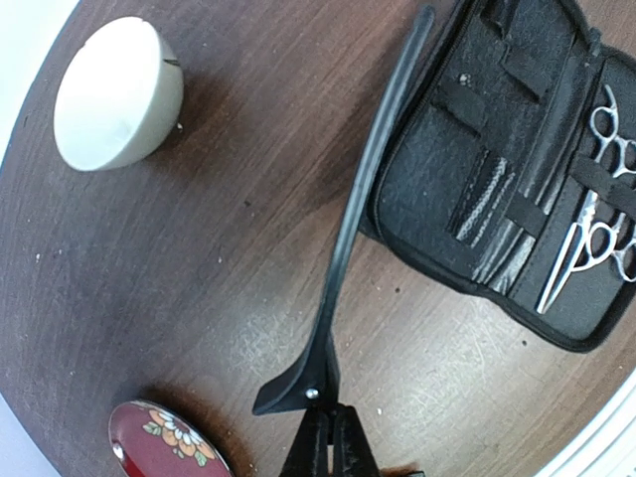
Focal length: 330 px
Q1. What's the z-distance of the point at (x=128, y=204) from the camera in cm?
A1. 25.6 centimeters

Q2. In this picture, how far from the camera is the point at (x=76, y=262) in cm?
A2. 27.8 centimeters

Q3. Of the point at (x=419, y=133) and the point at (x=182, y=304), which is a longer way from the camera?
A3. The point at (x=182, y=304)

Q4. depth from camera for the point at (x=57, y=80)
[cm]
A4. 27.4 centimeters

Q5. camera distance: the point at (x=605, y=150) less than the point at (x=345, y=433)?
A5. No

